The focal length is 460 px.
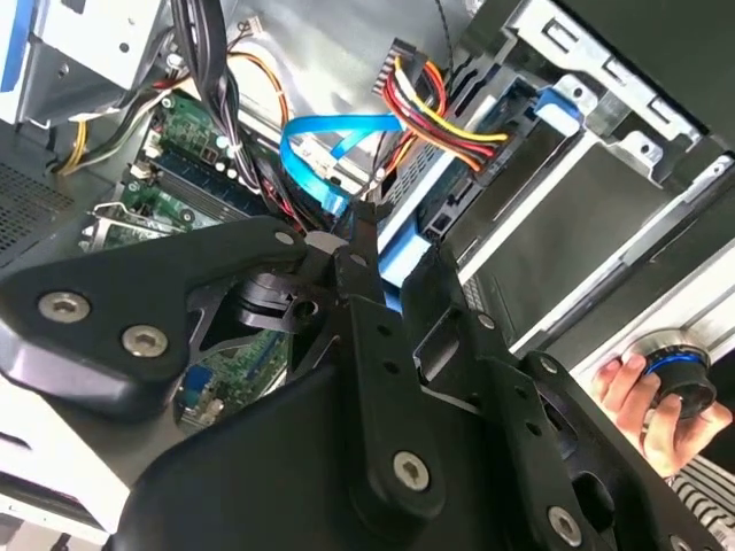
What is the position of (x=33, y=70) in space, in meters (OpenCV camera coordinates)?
(-0.122, -0.075, 0.166)

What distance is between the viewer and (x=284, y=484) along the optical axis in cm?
6.0

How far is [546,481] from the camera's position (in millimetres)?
72

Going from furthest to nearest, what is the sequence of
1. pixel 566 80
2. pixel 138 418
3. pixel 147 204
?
pixel 147 204 → pixel 566 80 → pixel 138 418

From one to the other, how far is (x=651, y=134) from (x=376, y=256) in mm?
120

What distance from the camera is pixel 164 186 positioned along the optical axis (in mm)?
322

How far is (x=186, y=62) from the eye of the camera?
0.219 m

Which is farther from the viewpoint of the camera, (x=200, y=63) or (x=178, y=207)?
(x=178, y=207)

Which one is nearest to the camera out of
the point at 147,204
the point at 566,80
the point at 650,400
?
the point at 566,80

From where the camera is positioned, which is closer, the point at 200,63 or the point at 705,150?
the point at 705,150

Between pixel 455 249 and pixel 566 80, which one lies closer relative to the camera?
pixel 566 80

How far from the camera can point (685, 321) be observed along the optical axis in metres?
0.409

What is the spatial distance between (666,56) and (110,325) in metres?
0.170

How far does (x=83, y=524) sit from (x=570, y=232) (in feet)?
1.166

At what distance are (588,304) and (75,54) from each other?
0.722 ft

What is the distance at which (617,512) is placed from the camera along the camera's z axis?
0.085 meters

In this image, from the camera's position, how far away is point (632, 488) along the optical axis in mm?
85

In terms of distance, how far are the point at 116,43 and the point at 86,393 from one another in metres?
0.144

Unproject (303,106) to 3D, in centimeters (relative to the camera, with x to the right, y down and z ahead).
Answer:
(-4.3, -11.8, 32.0)

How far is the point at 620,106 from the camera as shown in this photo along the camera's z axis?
0.170 m

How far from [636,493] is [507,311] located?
7.74 inches

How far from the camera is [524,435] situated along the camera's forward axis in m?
0.079

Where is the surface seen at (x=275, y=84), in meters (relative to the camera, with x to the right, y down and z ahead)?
(-0.058, -0.123, 0.294)
